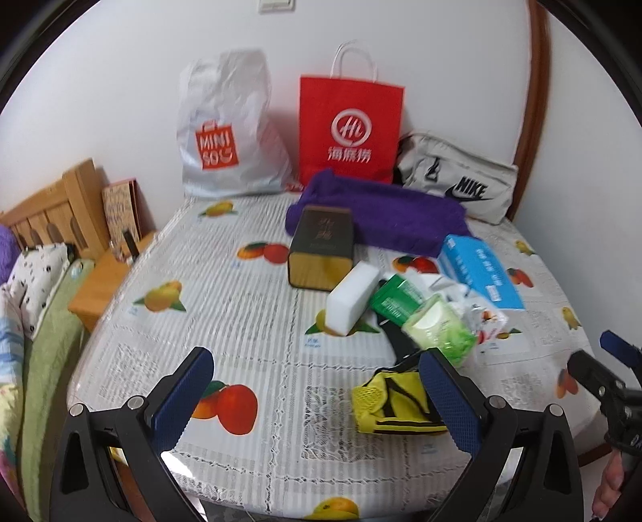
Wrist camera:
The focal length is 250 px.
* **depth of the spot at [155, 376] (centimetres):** 21.7
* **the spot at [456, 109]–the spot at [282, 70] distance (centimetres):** 49.0
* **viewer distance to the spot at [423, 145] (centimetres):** 48.5
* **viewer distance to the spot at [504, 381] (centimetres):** 22.9
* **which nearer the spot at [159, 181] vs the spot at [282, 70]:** spot at [282, 70]
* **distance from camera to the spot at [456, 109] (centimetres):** 49.8
